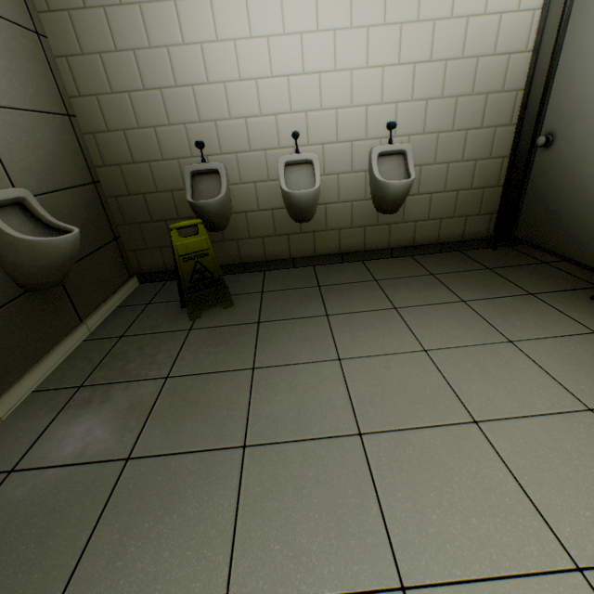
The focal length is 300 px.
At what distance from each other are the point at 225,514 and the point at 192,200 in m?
2.14

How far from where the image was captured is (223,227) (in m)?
2.69

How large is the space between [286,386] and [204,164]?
1.97 m

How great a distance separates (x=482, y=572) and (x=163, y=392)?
1.49 metres

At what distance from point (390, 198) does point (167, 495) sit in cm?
246

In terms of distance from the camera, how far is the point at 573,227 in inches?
83.7

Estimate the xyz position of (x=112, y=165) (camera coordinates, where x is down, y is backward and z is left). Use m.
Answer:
(-1.12, -2.54, 1.58)

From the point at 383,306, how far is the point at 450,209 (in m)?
1.41

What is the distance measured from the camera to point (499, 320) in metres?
1.92

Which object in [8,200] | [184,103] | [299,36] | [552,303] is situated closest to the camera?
[8,200]

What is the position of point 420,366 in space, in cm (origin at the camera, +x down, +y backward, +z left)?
(38, -161, -67)

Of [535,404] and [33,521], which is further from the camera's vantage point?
[535,404]

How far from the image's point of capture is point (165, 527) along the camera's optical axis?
103 cm

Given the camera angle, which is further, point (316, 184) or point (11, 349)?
point (316, 184)

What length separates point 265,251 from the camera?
296 centimetres

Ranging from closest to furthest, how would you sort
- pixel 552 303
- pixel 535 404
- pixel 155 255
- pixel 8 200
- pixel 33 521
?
1. pixel 33 521
2. pixel 535 404
3. pixel 8 200
4. pixel 552 303
5. pixel 155 255

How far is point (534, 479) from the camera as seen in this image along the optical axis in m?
1.06

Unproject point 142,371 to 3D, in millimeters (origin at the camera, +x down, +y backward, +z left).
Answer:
(449, -1784, 928)

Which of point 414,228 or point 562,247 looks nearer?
point 562,247

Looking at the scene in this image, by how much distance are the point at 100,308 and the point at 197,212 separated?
43.3 inches

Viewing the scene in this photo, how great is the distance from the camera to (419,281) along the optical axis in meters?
2.52

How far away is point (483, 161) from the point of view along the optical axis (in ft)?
8.80

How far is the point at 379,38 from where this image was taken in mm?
2244
